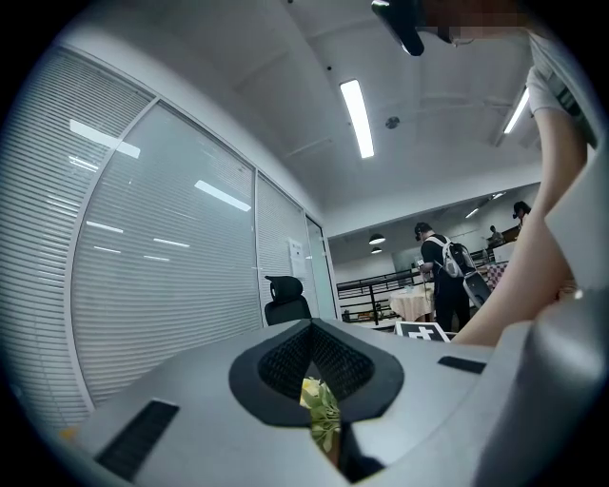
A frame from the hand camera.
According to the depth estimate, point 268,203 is 1.47 m from the camera.
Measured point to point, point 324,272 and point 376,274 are 3.99 m apart.
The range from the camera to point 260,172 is 1.41 m.
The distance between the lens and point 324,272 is 2.57 m.
